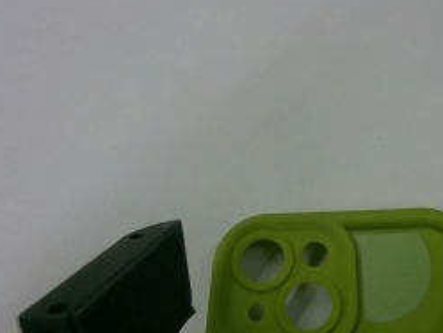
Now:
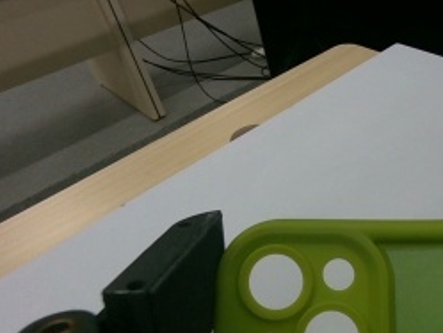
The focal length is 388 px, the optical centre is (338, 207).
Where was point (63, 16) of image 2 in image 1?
out of view
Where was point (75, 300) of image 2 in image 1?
out of view
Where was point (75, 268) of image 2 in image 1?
out of view
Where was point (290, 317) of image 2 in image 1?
on the gripper
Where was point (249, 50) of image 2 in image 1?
out of view
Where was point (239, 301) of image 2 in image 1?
on the gripper
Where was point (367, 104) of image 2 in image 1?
out of view
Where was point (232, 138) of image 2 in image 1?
out of view
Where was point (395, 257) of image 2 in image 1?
moved
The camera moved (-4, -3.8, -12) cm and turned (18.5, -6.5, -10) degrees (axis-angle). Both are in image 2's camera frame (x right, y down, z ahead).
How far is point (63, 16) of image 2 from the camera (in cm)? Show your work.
In image 1: out of view, so can't triangulate
Depth by eye ≈ 124.9 cm
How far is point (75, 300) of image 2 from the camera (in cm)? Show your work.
In image 1: out of view, so can't triangulate
Depth by eye ≈ 27.2 cm
